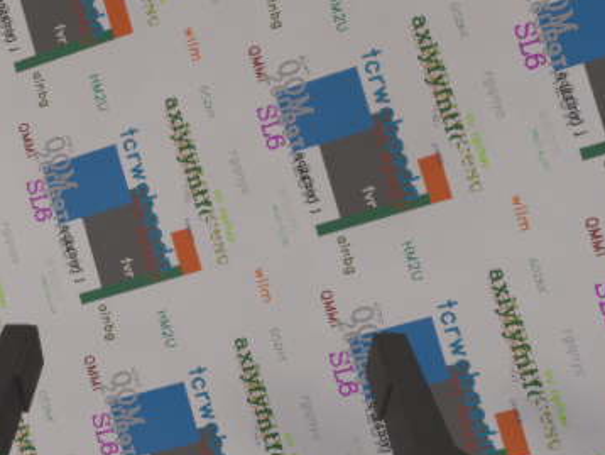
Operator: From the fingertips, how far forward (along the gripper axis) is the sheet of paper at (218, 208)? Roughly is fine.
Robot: about 43mm
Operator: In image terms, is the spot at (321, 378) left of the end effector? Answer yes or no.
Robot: no
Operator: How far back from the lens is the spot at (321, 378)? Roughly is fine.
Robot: about 162mm
